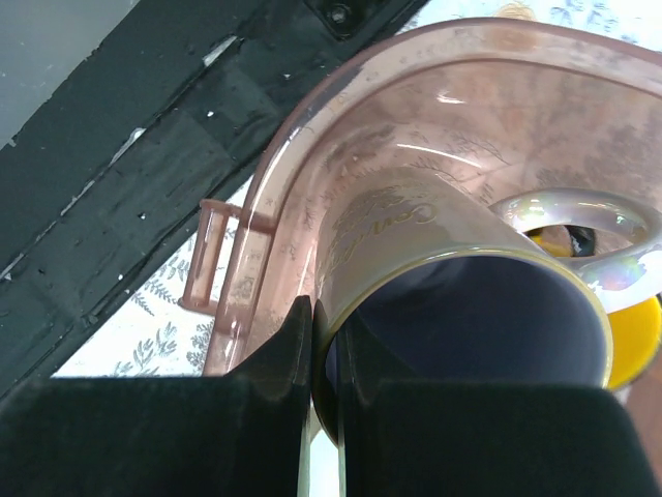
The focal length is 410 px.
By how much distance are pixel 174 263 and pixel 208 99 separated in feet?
0.40

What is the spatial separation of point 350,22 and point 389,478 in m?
0.30

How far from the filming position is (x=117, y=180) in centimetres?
29.1

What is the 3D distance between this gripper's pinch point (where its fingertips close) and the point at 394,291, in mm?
47

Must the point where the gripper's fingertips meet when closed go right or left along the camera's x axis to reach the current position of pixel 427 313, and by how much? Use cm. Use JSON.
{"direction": "right", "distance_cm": 4.4}

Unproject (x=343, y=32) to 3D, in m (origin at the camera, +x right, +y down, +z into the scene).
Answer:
(0.009, -0.151, 0.277)

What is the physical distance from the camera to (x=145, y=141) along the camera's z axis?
11.23 inches

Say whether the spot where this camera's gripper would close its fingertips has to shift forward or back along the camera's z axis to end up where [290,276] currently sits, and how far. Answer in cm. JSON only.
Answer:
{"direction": "forward", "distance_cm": 16.8}

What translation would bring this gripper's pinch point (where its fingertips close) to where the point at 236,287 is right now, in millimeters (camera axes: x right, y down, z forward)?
(-35, -6, 6)

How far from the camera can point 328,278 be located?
12.7 centimetres

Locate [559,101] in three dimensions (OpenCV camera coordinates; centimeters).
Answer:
(16.9, -11.2, 29.9)

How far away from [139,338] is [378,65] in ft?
0.93

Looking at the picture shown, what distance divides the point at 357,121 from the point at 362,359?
0.24 metres

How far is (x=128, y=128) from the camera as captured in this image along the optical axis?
282 millimetres

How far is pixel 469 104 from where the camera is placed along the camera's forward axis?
0.29 m

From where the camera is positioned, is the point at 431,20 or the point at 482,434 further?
the point at 431,20

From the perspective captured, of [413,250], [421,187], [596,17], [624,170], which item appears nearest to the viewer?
[413,250]

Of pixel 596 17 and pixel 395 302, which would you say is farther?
pixel 596 17

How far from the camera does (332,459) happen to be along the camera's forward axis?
27.6 cm

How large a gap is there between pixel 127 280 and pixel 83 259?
35 mm

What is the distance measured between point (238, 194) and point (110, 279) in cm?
12.0

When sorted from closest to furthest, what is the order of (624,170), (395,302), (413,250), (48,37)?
(413,250) → (395,302) → (48,37) → (624,170)

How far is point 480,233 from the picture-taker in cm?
10.9

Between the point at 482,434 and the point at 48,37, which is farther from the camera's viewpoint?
the point at 48,37

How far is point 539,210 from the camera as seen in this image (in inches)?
6.21

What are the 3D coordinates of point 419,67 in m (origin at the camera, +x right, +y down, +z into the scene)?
(0.030, -0.064, 0.139)

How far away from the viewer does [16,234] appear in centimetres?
29.4
